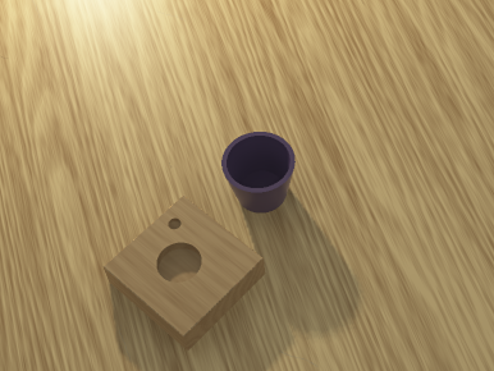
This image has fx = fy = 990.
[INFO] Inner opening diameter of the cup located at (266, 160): 44mm
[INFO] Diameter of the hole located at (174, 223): 9mm
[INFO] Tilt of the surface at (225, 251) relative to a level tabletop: 0°
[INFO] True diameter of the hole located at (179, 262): 30mm
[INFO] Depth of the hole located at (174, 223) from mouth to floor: 4mm
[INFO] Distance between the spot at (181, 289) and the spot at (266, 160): 119mm
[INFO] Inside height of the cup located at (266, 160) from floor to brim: 35mm
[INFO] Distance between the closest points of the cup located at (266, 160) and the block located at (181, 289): 24mm
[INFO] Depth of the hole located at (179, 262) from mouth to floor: 8mm
